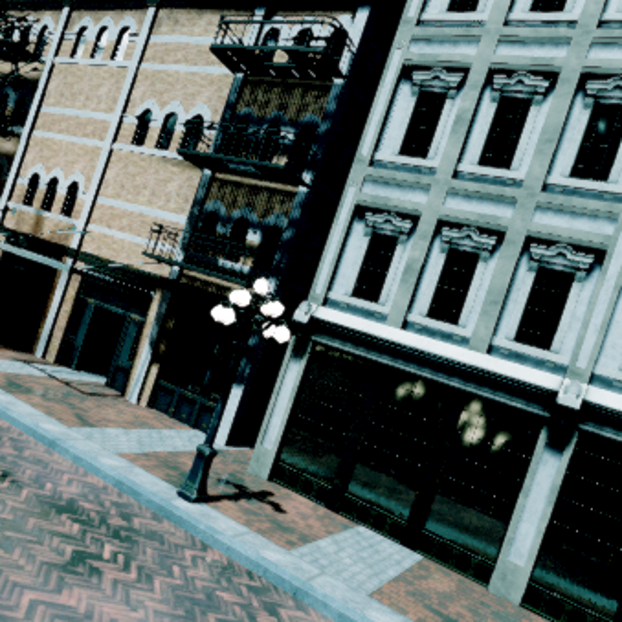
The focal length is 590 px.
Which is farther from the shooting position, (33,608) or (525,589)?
(525,589)

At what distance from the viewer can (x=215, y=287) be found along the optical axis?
14.7 metres

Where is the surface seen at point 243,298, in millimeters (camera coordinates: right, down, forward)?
(-1054, -190, 8896)

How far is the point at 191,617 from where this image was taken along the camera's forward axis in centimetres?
597

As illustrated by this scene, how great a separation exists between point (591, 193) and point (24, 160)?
55.5ft

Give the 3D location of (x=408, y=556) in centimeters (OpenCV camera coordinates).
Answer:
(166, 426, 1016)

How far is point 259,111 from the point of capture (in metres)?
15.2

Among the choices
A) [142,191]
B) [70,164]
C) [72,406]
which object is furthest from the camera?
[70,164]

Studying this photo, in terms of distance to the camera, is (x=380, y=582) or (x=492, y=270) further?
(x=492, y=270)

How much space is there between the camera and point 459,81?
11.9m

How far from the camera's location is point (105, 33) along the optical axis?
18637 millimetres

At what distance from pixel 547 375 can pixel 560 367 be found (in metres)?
0.40

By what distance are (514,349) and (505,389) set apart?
0.75 metres

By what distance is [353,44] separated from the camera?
45.9 feet

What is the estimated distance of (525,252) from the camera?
35.6 feet

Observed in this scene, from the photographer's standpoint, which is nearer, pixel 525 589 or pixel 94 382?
pixel 525 589

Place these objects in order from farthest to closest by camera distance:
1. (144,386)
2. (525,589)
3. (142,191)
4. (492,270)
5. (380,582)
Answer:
(142,191) → (144,386) → (492,270) → (525,589) → (380,582)

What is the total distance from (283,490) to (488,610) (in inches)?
169

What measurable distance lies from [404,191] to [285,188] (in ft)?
11.7

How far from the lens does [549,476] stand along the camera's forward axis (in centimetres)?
992

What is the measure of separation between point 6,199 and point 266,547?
1589 cm

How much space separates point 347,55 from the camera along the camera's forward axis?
557 inches

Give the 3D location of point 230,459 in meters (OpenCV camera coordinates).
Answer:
(-1.79, 3.27, 12.66)
